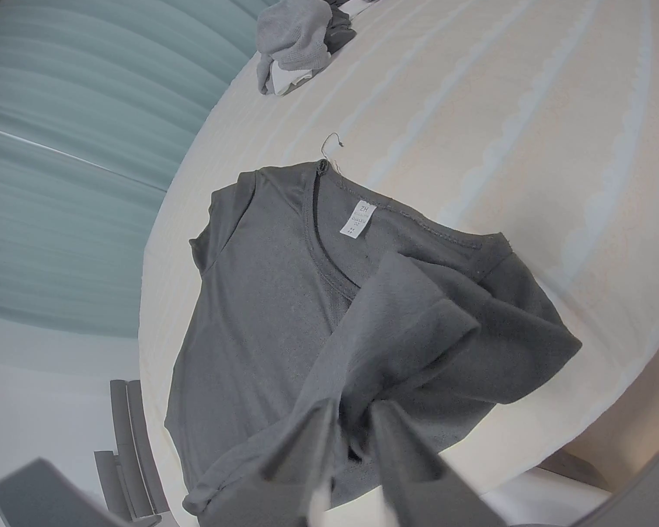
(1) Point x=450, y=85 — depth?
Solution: That's 16 cm.
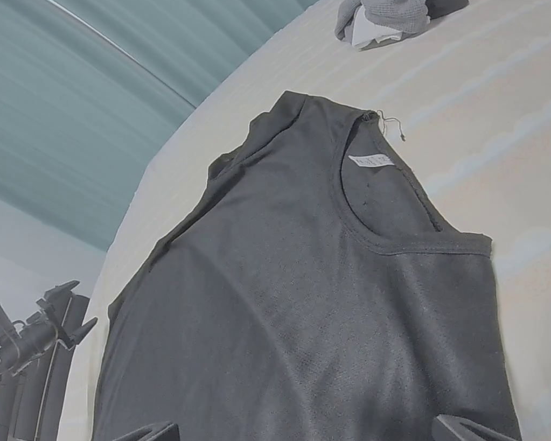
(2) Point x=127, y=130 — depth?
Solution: That's 168 cm.
